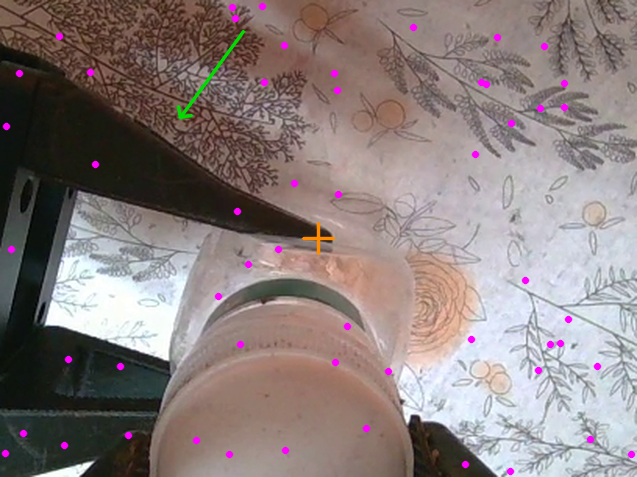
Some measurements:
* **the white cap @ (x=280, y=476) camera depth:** 8.4 cm
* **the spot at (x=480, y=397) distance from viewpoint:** 25.7 cm
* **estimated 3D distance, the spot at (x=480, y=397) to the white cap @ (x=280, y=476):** 19.0 cm
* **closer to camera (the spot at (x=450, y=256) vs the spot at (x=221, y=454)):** The spot at (x=221, y=454)
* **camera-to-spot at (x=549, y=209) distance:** 24.7 cm
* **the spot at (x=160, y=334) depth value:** 25.3 cm
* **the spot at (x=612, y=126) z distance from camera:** 24.3 cm
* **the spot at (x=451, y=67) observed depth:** 24.0 cm
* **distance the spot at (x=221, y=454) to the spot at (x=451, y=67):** 19.4 cm
